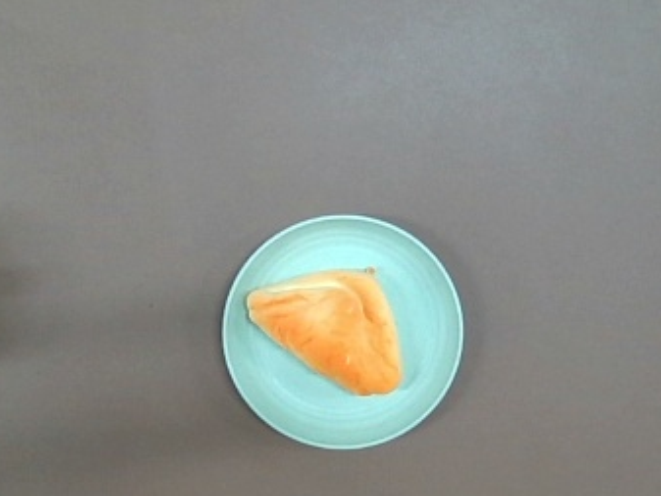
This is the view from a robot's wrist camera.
What's the depth of the spot at pixel (540,306) in this frame? Write numbers in words.

Sixty-four centimetres.

In the actual world, the spot at pixel (579,457) is how far from the spot at pixel (203,275)? Write numbers in words.

Thirty-seven centimetres.

the camera and the spot at pixel (581,51) more than 120 centimetres apart?

No.

How far back from the lens is the spot at pixel (648,224)? Write numbers in words.

Sixty-three centimetres.

What distance separates the spot at pixel (581,51) from the spot at pixel (408,246)? Write numbers in words.

Twenty-one centimetres.

If you stretched a string from the spot at pixel (387,312) straight to the spot at pixel (540,306), how long would it be? Write numbers in words.

Thirteen centimetres.

How far does the spot at pixel (579,457) lie from the point of view of this shot? Write numbers in words.

Sixty-five centimetres.

